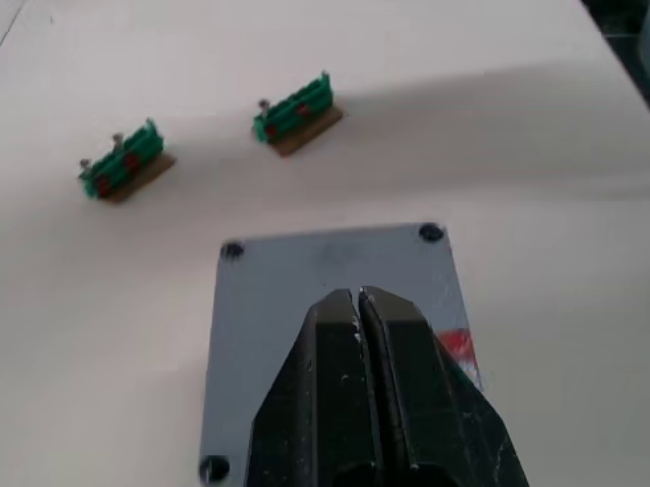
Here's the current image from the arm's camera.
| depth at the flat lid seen at (331, 261) (inches) | 6.3 |
| depth at the spot at pixel (268, 183) (inches) | 10.5 |
| depth at the spot at pixel (576, 110) (inches) | 10.9 |
